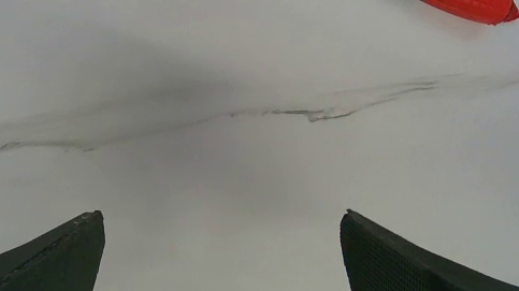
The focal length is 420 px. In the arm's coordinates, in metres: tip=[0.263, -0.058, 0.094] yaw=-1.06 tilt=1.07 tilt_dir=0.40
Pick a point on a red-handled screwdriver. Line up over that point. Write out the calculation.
Red-handled screwdriver: at (475, 1)
Going straight down, the gripper lands at: (178, 227)
Error right in the image ≈ 0.190 m
Error up in the image ≈ 0.147 m
Image right, in the arm's axes = (cos(yaw), sin(yaw)) = (cos(-1.06), sin(-1.06)) = (0.489, -0.872)
Image up, in the arm's axes = (-sin(yaw), cos(yaw)) = (0.872, 0.489)
Move = error right * image right + error up * image up = 0.190 * (0.489, -0.872) + 0.147 * (0.872, 0.489) = (0.221, -0.094) m
Target = tip + move = (0.263, -0.058) + (0.221, -0.094) = (0.484, -0.152) m
Length of the move = sqrt(0.221^2 + (-0.094)^2) = 0.240 m
Lined up before the move (within 0.02 m)? 0.240 >= 0.02, so no
